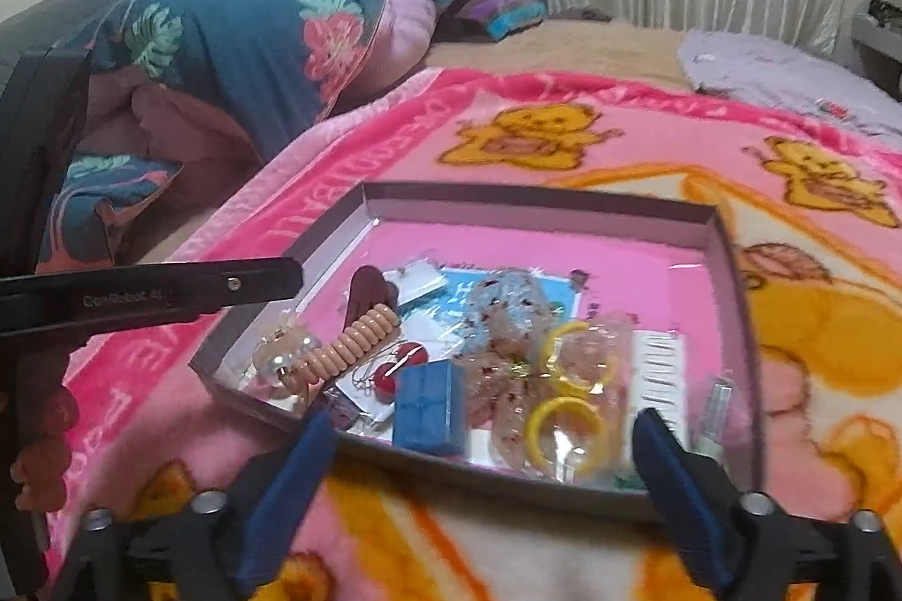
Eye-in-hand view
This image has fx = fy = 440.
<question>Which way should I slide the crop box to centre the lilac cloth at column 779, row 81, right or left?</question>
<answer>Right</answer>
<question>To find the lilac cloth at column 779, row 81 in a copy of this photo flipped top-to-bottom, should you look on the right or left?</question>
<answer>Right</answer>
